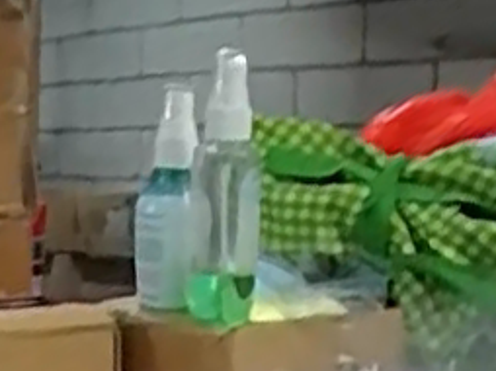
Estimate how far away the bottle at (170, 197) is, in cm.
63.6
